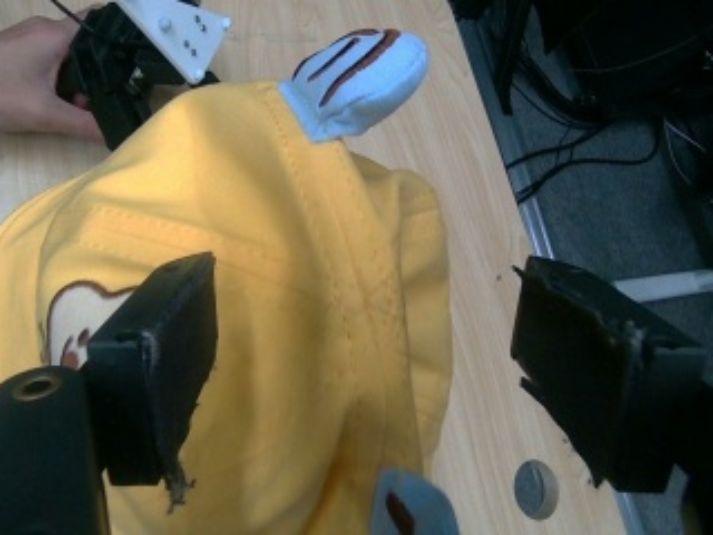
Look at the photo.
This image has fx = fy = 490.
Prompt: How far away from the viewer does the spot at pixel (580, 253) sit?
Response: roughly 1.452 meters

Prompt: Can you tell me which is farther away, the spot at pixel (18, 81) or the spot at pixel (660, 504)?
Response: the spot at pixel (660, 504)

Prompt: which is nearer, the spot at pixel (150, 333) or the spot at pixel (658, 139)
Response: the spot at pixel (150, 333)

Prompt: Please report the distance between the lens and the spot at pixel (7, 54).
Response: roughly 0.310 meters

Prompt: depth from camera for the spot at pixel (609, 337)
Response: roughly 0.075 meters

